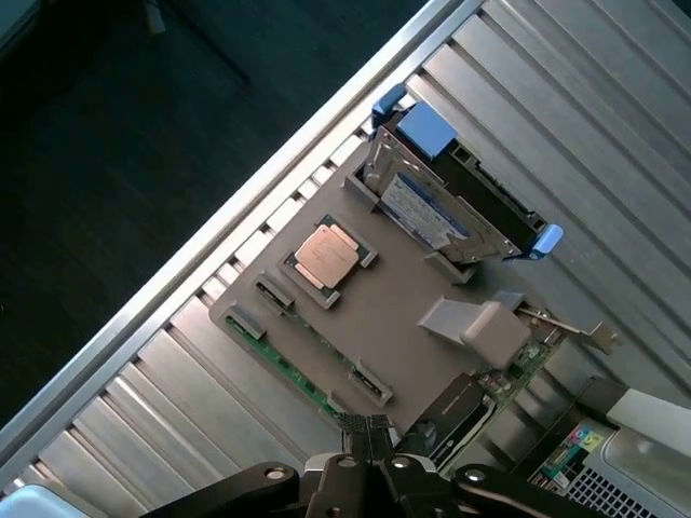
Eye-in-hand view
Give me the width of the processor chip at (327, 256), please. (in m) About 0.044 m.
